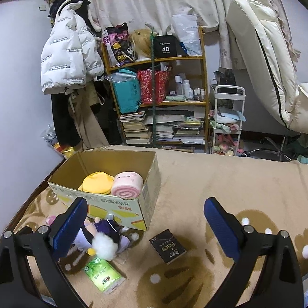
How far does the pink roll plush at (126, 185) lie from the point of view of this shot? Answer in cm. Estimated at 33.3 cm.
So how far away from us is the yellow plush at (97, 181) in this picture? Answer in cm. Maybe 36.4 cm.
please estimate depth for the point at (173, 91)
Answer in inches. 41.8 in.
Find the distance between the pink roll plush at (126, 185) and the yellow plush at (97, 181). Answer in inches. Just about 3.6 in.
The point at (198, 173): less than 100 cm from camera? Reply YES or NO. YES
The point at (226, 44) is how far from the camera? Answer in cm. 74.0 cm or so.
